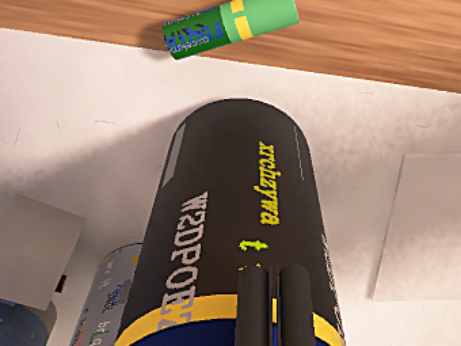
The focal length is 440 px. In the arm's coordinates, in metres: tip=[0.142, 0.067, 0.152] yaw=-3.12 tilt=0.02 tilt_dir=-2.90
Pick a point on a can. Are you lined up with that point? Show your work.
Can: pixel (194, 265)
Where the gripper would land: (263, 76)
Gap right in the picture ≈ -0.020 m
Gap up in the picture ≈ -0.009 m
Picture right, in the arm's axes = (cos(yaw), sin(yaw)) = (cos(-3.12), sin(-3.12)) = (-1.000, -0.022)
Picture up, in the arm's axes = (-sin(yaw), cos(yaw)) = (0.022, -1.000)
Move = gap right * picture right + gap up * picture up = -0.020 * (-1.000, -0.022) + (-0.009) * (0.022, -1.000) = (0.020, 0.009) m
New position = tip + move = (0.142, 0.067) + (0.020, 0.009) = (0.162, 0.076) m
Length of the move = sqrt(0.020^2 + 0.009^2) = 0.022 m
Lined up (within 0.02 m)? 0.022 >= 0.02, so no
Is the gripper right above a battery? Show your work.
Battery: pixel (231, 22)
Where the gripper would land: (263, 76)
Gap right in the picture ≈ -0.011 m
Gap up in the picture ≈ 0.026 m
Picture right, in the arm's axes = (cos(yaw), sin(yaw)) = (cos(-3.12), sin(-3.12)) = (-1.000, -0.022)
Picture up, in the arm's axes = (-sin(yaw), cos(yaw)) = (0.022, -1.000)
Move = gap right * picture right + gap up * picture up = -0.011 * (-1.000, -0.022) + 0.026 * (0.022, -1.000) = (0.012, -0.026) m
New position = tip + move = (0.142, 0.067) + (0.012, -0.026) = (0.154, 0.041) m
Length of the move = sqrt(0.012^2 + (-0.026)^2) = 0.029 m
Lined up (within 0.02 m)? 0.029 >= 0.02, so no
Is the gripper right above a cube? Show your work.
Cube: pixel (26, 253)
Where the gripper would land: (263, 76)
Gap right in the picture ≈ -0.108 m
Gap up in the picture ≈ -0.067 m
Picture right, in the arm's axes = (cos(yaw), sin(yaw)) = (cos(-3.12), sin(-3.12)) = (-1.000, -0.022)
Picture up, in the arm's axes = (-sin(yaw), cos(yaw)) = (0.022, -1.000)
Move = gap right * picture right + gap up * picture up = -0.108 * (-1.000, -0.022) + (-0.067) * (0.022, -1.000) = (0.107, 0.069) m
New position = tip + move = (0.142, 0.067) + (0.107, 0.069) = (0.249, 0.136) m
Length of the move = sqrt(0.107^2 + 0.069^2) = 0.127 m
Lined up (within 0.02 m)? 0.127 >= 0.02, so no
